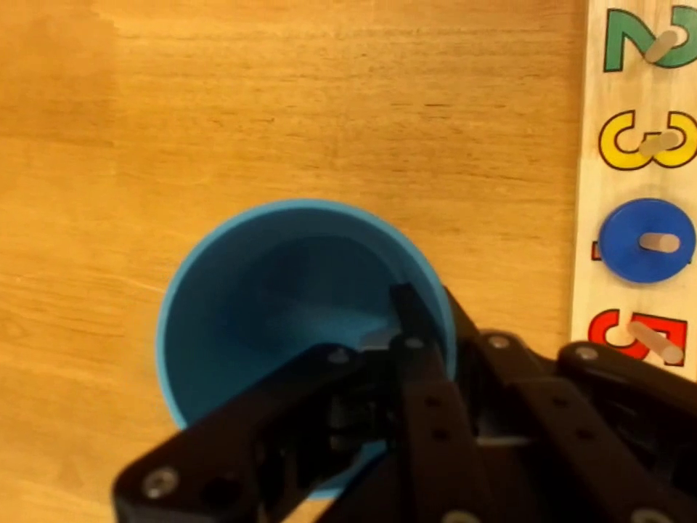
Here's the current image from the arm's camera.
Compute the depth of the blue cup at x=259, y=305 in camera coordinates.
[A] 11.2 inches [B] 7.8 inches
B
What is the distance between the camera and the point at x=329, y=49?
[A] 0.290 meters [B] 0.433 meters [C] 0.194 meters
A
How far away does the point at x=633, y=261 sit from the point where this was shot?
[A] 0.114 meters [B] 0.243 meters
B
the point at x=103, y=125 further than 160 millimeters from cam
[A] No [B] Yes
B
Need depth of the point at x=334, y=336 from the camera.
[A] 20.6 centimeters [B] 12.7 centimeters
A
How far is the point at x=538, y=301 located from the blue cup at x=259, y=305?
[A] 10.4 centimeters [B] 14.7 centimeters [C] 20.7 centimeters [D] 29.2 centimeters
B
